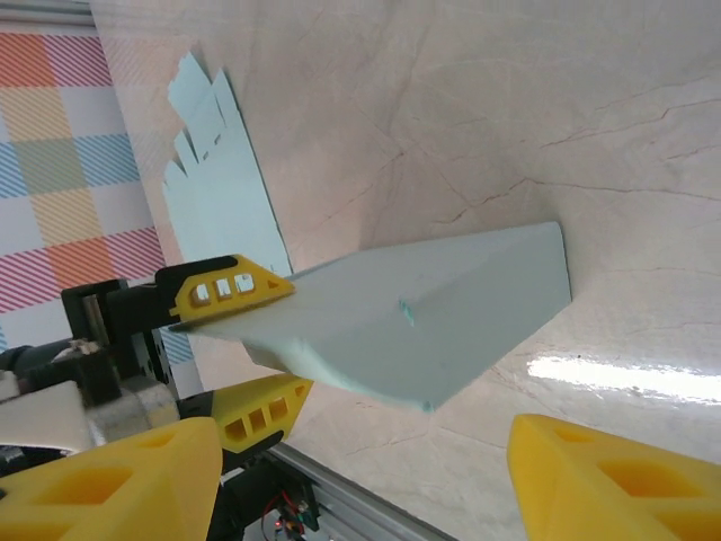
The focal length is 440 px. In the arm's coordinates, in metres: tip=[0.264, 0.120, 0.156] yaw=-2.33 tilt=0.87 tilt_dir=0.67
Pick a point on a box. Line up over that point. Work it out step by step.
Box: at (451, 306)
Where the gripper would land: (635, 272)
Error right in the picture: about -0.029 m
Error up in the picture: about 0.001 m
Picture right, in the arm's axes = (cos(yaw), sin(yaw)) = (cos(-2.33), sin(-2.33)) = (-0.688, -0.725)
Picture up, in the arm's axes = (-sin(yaw), cos(yaw)) = (0.725, -0.688)
Move = error right * picture right + error up * picture up = -0.029 * (-0.688, -0.725) + 0.001 * (0.725, -0.688) = (0.021, 0.020) m
Target = tip + move = (0.264, 0.120) + (0.021, 0.020) = (0.285, 0.140) m
Length of the move = sqrt(0.021^2 + 0.020^2) = 0.029 m
Lined up to begin with (within 0.02 m)? 0.029 >= 0.02, so no
